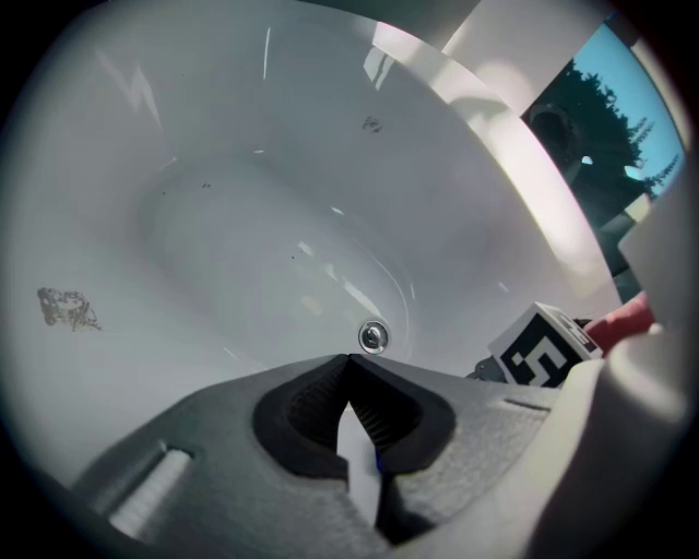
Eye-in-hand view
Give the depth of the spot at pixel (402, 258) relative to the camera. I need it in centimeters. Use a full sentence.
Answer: Measured from the camera, the spot at pixel (402, 258) is 37.8 centimeters away.
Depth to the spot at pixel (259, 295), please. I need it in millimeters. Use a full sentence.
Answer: From the viewpoint of this photo, the spot at pixel (259, 295) is 295 millimeters away.
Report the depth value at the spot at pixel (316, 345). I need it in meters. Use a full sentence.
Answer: The depth of the spot at pixel (316, 345) is 0.299 meters.
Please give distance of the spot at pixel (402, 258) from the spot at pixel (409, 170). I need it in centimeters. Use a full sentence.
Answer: The direct distance between the spot at pixel (402, 258) and the spot at pixel (409, 170) works out to 19.4 centimeters.
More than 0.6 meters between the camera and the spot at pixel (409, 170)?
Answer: no
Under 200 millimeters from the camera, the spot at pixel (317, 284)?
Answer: no
